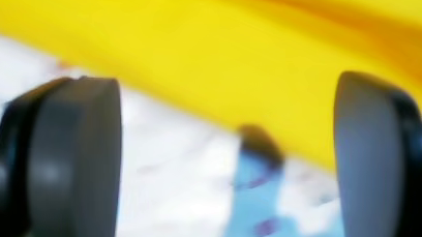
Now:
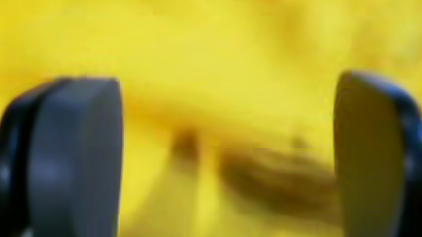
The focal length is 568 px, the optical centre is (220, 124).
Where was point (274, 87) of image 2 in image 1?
out of view
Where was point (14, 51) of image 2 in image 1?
out of view
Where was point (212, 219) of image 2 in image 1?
out of view
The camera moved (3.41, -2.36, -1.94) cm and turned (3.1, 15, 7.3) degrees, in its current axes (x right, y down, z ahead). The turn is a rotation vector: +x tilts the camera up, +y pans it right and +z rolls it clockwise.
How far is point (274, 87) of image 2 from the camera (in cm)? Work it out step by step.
Same point in image 1: out of view, so can't triangulate
Depth by eye ≈ 28.9 cm
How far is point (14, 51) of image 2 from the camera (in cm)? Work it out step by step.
Same point in image 1: out of view, so can't triangulate
Depth by eye ≈ 28.1 cm
